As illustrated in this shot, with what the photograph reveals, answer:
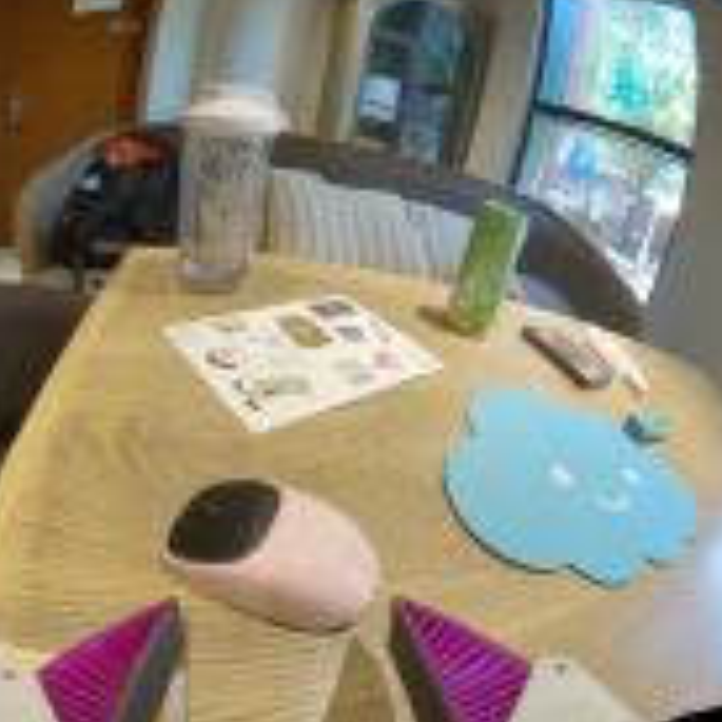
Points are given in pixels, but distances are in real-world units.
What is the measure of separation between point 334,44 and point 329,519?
2.826m

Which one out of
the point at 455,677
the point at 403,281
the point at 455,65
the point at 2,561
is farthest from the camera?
the point at 455,65

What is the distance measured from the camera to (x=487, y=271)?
47.9 cm

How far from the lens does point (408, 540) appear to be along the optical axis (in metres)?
0.248

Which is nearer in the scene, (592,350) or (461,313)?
(461,313)

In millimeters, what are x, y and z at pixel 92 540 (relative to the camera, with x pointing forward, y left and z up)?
(190, 133, -88)

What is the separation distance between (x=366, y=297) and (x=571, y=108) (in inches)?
82.98

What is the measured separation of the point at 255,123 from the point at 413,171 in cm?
124.1

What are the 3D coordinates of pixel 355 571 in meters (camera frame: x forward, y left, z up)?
(0.197, 0.000, -0.096)

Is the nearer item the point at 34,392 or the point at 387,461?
the point at 387,461

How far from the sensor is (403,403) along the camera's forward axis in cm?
36.4

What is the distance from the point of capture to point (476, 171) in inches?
100.16

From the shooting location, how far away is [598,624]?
0.736 ft

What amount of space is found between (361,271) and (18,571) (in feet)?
1.711

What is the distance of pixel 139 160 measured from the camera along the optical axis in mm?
1221

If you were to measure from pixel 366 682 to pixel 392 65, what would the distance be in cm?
285.8

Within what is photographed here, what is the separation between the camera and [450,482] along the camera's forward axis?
0.295m

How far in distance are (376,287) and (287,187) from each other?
825mm

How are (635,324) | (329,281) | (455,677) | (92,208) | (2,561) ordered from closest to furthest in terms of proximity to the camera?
(455,677), (2,561), (329,281), (92,208), (635,324)

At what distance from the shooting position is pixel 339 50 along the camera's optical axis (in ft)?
7.195

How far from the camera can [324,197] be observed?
50.05 inches

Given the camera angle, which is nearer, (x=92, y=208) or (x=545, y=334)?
(x=545, y=334)

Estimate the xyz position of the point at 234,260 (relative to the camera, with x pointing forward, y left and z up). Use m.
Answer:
(0.437, 0.120, 0.102)
